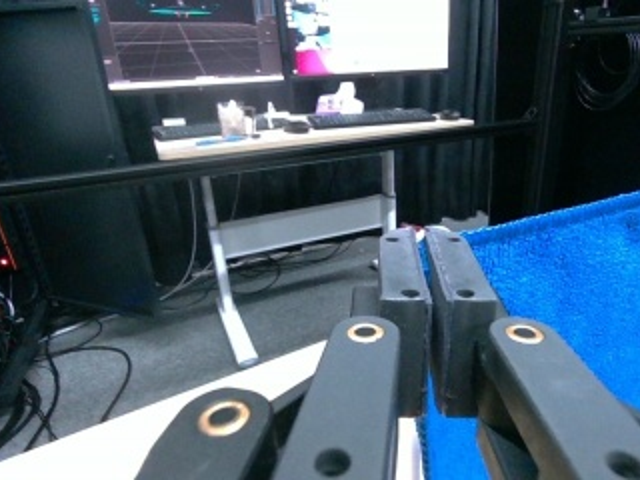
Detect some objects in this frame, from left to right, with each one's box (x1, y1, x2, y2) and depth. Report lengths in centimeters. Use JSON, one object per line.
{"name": "computer monitor", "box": [90, 0, 284, 92], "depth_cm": 127.8}
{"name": "black curtain", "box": [116, 0, 496, 284], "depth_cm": 245.2}
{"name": "black keyboard", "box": [152, 122, 222, 142], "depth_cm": 131.7}
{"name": "standing desk", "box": [156, 120, 474, 366], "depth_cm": 163.4}
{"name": "computer monitor", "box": [284, 0, 450, 78], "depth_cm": 154.3}
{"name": "black computer mouse", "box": [284, 120, 312, 134], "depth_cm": 131.3}
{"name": "black keyboard", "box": [306, 108, 436, 130], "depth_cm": 151.9}

